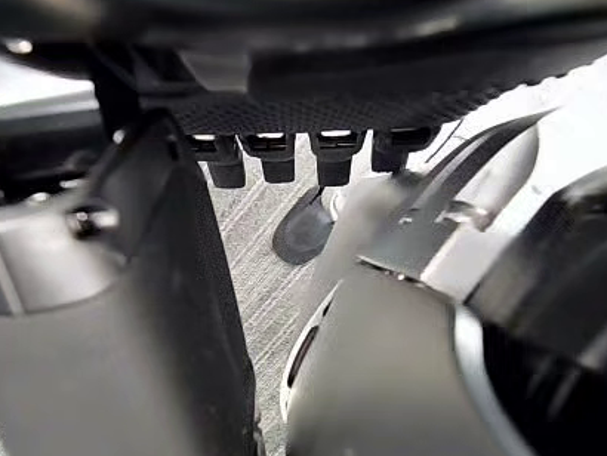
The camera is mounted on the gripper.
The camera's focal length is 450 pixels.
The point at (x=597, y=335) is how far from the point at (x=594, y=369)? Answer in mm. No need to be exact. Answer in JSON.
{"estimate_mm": 5}
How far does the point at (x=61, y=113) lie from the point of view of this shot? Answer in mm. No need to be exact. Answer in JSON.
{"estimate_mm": 48}
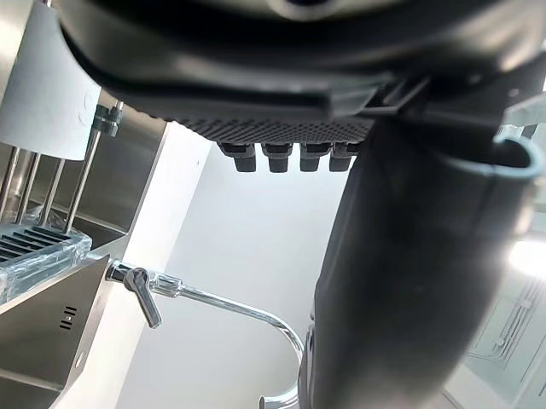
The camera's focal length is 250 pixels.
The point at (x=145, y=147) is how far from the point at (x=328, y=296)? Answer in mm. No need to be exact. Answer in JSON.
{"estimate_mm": 523}
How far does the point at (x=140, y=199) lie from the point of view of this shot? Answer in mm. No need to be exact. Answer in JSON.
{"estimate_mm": 494}
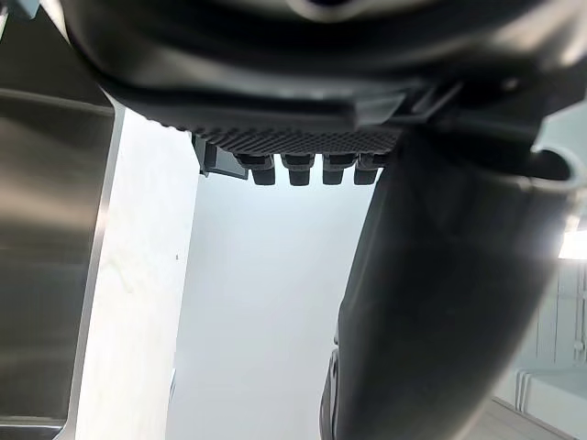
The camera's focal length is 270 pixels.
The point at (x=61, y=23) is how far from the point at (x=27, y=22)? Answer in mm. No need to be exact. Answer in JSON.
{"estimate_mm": 25}
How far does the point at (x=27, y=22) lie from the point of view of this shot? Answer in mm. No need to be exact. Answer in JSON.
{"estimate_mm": 188}
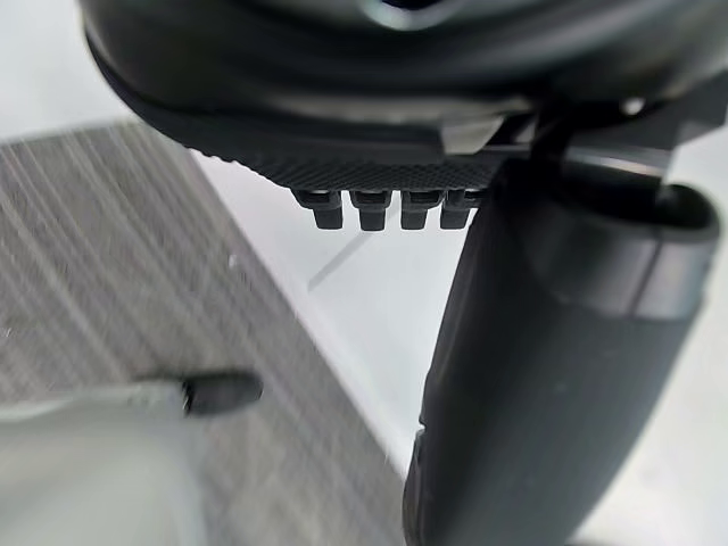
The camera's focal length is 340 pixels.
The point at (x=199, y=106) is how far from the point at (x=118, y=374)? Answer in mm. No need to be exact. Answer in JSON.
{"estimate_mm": 605}
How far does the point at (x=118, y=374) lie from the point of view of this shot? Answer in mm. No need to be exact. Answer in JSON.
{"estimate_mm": 504}
